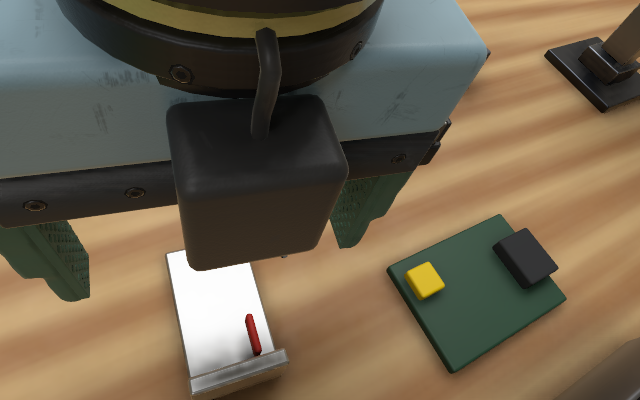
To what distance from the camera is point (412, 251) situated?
0.30 m

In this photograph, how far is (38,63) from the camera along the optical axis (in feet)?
0.22

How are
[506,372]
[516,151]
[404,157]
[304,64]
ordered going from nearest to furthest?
[304,64] < [404,157] < [506,372] < [516,151]

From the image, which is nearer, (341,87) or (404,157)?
(341,87)

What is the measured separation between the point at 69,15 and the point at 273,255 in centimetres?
6.2

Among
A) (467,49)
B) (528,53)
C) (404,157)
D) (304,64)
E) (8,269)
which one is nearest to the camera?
(304,64)

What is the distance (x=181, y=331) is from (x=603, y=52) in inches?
19.10

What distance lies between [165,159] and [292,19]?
4.6 centimetres

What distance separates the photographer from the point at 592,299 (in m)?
0.32

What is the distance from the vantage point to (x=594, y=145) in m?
0.41

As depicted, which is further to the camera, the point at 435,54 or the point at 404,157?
the point at 404,157

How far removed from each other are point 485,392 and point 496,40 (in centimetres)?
37.1

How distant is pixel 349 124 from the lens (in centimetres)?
10.1

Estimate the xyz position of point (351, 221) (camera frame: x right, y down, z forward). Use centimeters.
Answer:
(1.4, 1.0, 19.1)

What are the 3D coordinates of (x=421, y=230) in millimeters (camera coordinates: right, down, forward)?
(75, 23, 317)

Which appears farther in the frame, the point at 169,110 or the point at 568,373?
the point at 568,373

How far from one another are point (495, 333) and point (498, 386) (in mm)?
32

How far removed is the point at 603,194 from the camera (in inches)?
14.77

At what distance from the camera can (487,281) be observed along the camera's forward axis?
29.5 centimetres

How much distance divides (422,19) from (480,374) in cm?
24.2

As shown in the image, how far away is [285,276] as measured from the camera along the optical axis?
27.6 cm

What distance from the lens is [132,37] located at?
64mm

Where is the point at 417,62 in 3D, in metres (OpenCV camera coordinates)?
(0.021, -0.029, 0.090)
